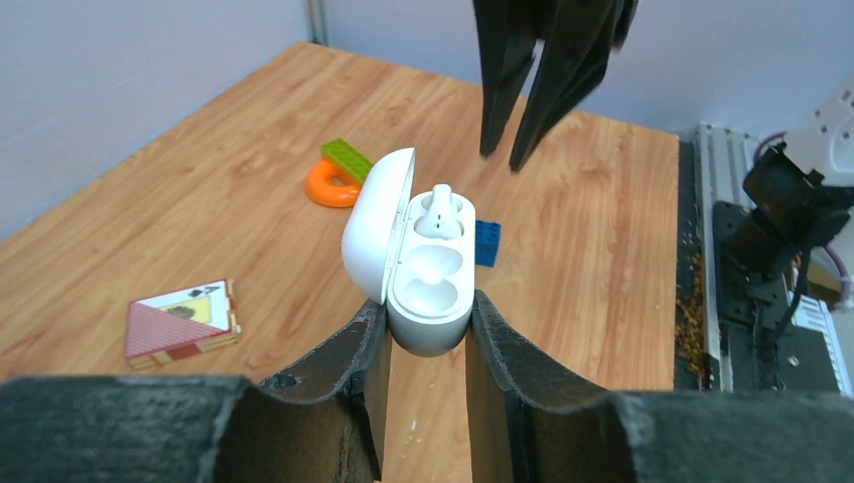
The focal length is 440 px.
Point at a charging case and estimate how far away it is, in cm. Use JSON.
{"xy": [410, 269], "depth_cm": 12.1}
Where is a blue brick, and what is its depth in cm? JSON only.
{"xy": [487, 230], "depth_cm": 47.4}
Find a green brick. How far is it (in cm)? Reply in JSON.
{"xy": [336, 150], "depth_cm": 56.4}
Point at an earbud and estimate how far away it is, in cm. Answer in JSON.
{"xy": [437, 225], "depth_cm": 13.0}
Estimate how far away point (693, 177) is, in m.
0.655
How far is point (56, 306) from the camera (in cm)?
42.4
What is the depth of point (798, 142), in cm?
40.4
